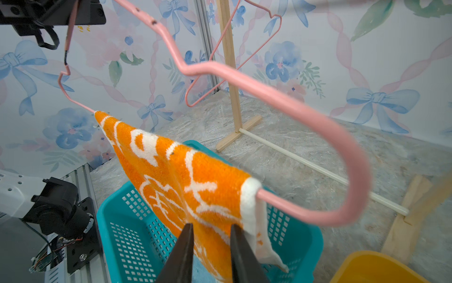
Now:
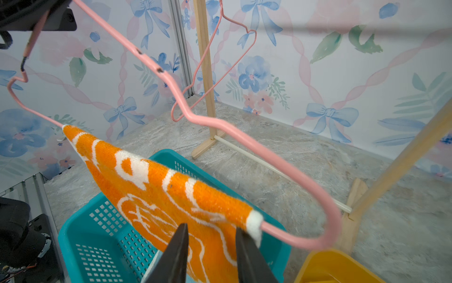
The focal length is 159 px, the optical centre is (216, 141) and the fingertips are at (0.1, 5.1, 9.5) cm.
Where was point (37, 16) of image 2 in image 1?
[70, 8]
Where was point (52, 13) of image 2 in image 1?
[80, 2]
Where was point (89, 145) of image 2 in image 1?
[112, 126]
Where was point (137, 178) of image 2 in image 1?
[148, 153]
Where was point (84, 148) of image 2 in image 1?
[109, 129]
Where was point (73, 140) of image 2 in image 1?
[101, 123]
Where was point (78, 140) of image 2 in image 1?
[105, 122]
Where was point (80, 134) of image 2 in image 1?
[106, 117]
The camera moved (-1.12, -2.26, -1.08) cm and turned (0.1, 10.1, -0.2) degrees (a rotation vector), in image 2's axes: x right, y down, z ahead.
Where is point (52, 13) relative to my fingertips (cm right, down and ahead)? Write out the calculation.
Match in image 1: (80, 2)
Lens distortion: small
With the camera's turn undone = (80, 2) rotated by (-0.1, -10.1, 0.2) degrees = (23, -26)
Disparity in y = -26 − 13 = -39 px
Pixels from centre = -26 − 141 = -167 px
Depth = (focal length × move down − pixels from centre × move ahead) / disparity = (159 × (-2.26) − (-167) × (-1.08)) / (-39) = (-359.34 − 180.36) / (-39) = -539.7 / (-39) = 13.8 cm
Right of the camera ≈ -14.3 cm
Down from the camera ≈ -10.5 cm
From the fingertips = (right, down, depth) − fingertips = (-14.3, -10.5, 13.8) − (0.1, 5.1, 9.5) = (-14.4, -15.6, 4.3) cm
Between the fingers? no
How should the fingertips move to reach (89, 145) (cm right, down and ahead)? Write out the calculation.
Match in image 1: (112, 126)
Lens distortion: small
With the camera's turn undone = (112, 126) rotated by (-0.1, -10.1, 0.2) degrees = (66, 124)
Disparity in x = 66 − 89 = -23 px
Pixels from centre = 66 − 216 = -150 px
Depth = (focal length × move right − pixels from centre × move ahead) / disparity = (159 × (-1.12) − (-150) × (-1.08)) / (-23) = (-178.08 − 162) / (-23) = -340.08 / (-23) = 14.8 cm
Right of the camera = (x − centre x) × depth / focal length = (89 − 216) × 14.8 / 159 = -11.8 cm
Down from the camera = (y − centre y) × depth / focal length = (145 − 141) × 14.8 / 159 = 0.4 cm
From the fingertips = (right, down, depth) − fingertips = (-11.8, 0.4, 14.8) − (0.1, 5.1, 9.5) = (-11.9, -4.7, 5.3) cm
Between the fingers? no
